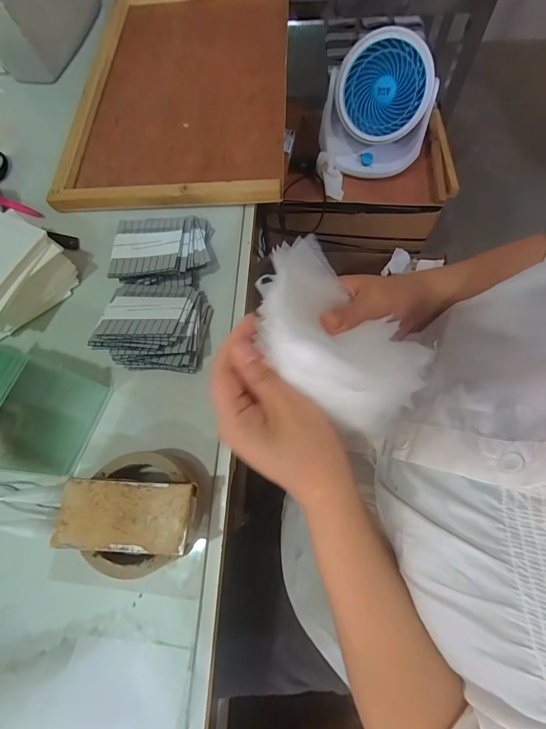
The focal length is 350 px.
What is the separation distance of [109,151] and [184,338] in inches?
12.94

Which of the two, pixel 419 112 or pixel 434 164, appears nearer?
pixel 419 112

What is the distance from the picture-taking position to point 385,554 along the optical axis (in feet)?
0.819

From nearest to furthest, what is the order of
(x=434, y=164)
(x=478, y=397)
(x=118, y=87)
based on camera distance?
(x=478, y=397), (x=118, y=87), (x=434, y=164)

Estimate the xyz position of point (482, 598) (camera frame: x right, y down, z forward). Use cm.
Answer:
(10.6, 11.7, 18.1)

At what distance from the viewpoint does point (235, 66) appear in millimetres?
516

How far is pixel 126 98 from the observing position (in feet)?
1.616

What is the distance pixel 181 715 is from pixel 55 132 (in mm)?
883

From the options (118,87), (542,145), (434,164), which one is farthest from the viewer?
(542,145)

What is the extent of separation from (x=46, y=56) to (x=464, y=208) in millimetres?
1684

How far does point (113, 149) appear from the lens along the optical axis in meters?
0.469

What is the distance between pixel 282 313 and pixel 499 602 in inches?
7.12

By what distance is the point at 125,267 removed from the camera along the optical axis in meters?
0.383

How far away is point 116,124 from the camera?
18.89 inches

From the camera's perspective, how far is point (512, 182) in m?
1.527

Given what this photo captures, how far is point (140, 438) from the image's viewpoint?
0.354 m

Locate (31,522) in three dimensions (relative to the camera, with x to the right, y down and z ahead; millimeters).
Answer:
(-195, 127, 293)

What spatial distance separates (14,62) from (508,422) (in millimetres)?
790

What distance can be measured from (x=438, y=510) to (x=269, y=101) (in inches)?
21.33

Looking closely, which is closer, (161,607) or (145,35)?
(161,607)

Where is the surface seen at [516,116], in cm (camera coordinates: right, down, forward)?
(106.5, -108.5, 141.9)

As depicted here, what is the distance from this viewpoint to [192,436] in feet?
1.149
